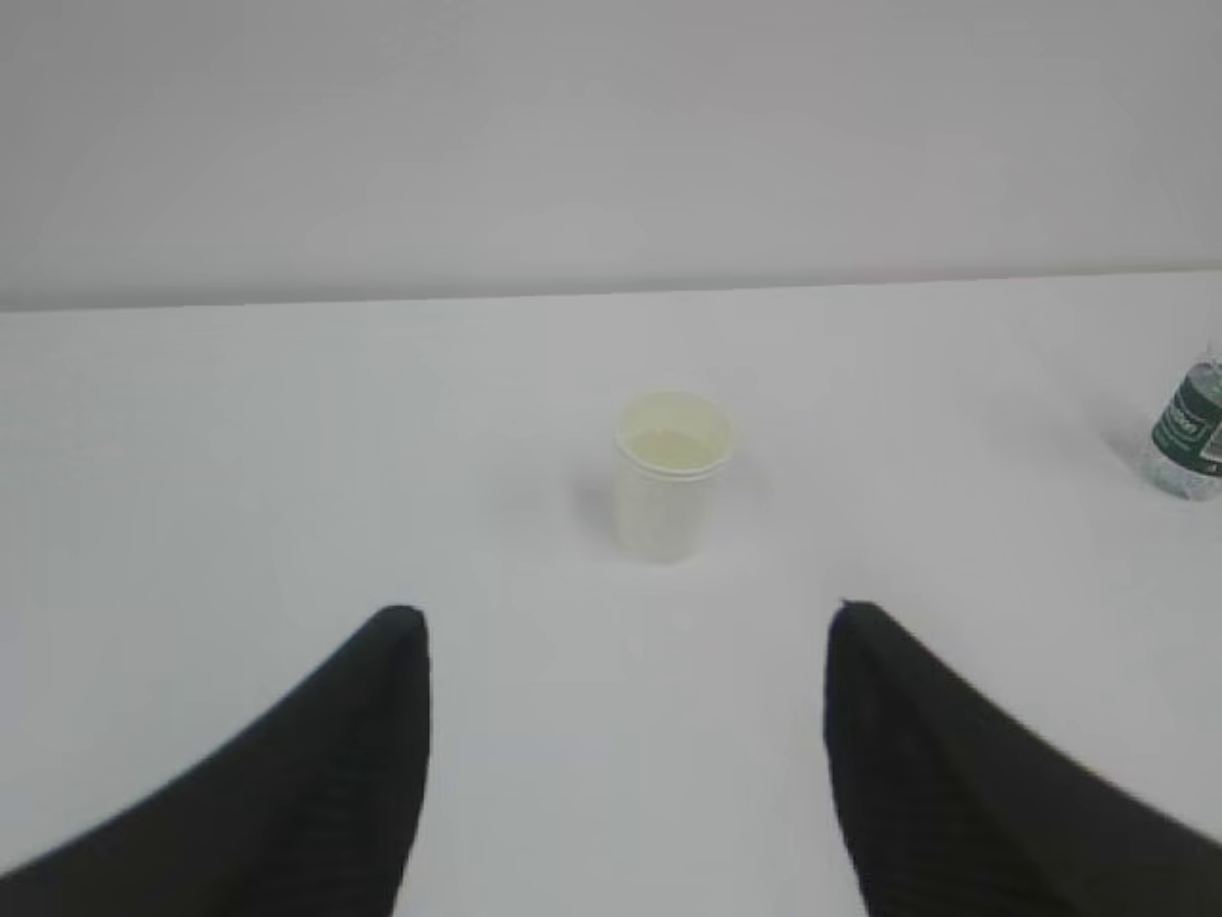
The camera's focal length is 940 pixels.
How wide must the gripper open to fit around the cup? A rough figure will do.

55 millimeters

Can you estimate how long the cup is? A rough figure will do.

98 millimeters

What is the depth value of the dark green label? A rough figure will do.

624 millimeters

